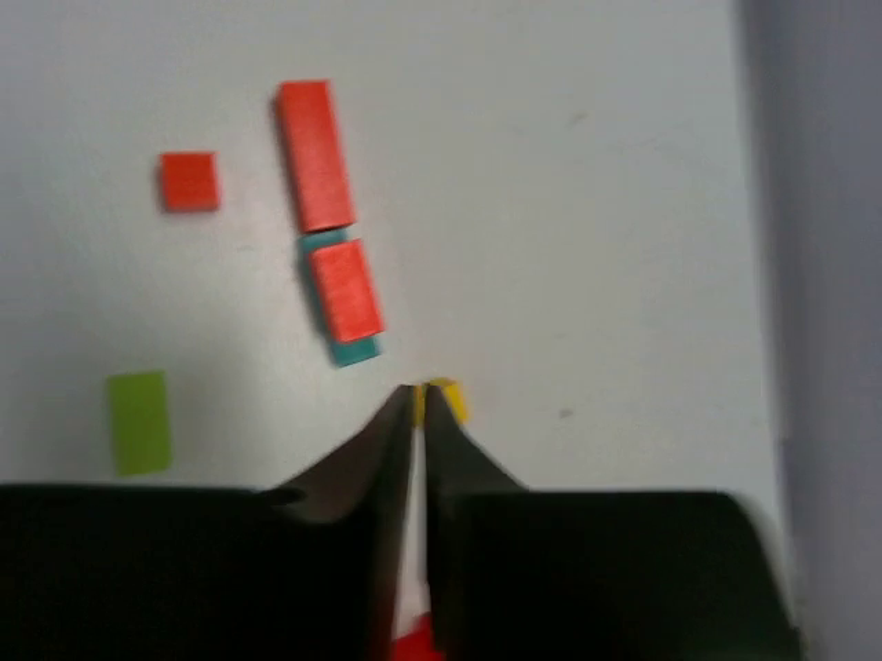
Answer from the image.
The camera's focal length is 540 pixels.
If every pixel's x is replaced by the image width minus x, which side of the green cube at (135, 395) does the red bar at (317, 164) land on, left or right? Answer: left
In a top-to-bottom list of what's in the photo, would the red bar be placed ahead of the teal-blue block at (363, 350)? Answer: yes
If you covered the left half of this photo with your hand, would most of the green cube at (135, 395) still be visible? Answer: no
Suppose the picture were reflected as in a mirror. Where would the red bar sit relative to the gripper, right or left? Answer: right
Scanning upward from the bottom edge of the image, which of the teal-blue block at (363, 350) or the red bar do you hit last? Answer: the red bar
